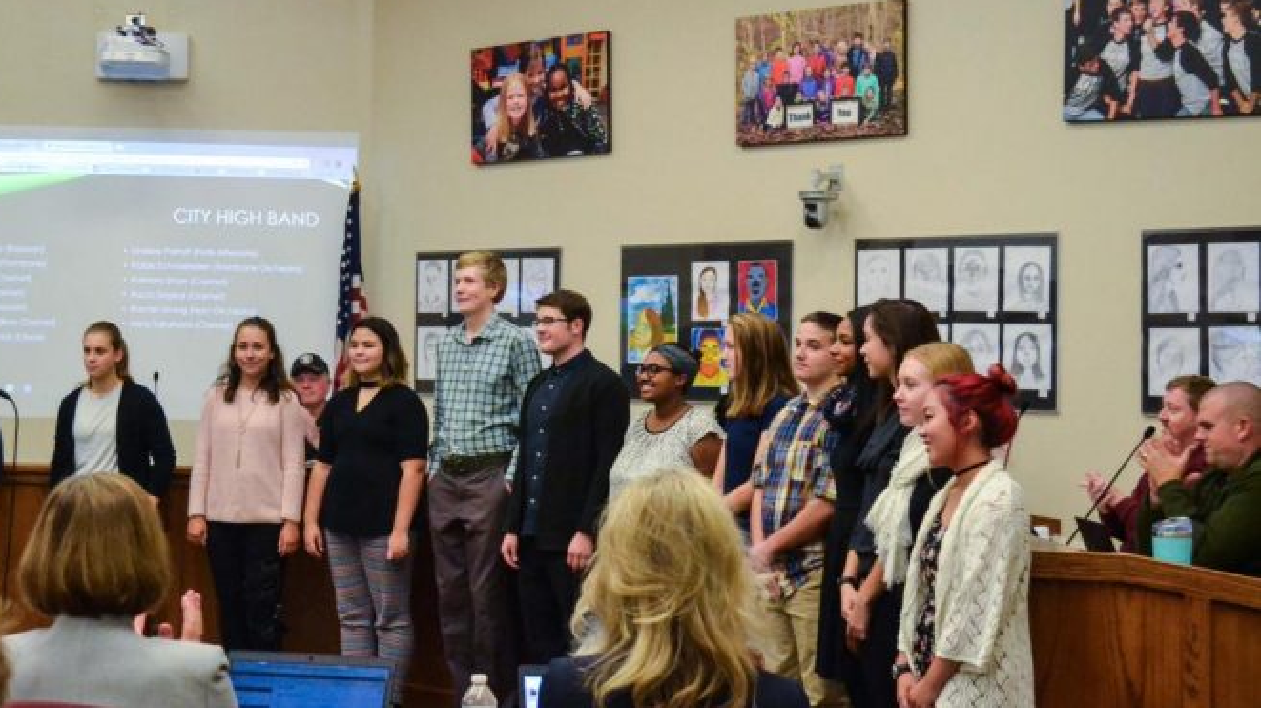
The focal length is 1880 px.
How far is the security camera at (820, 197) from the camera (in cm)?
800.0
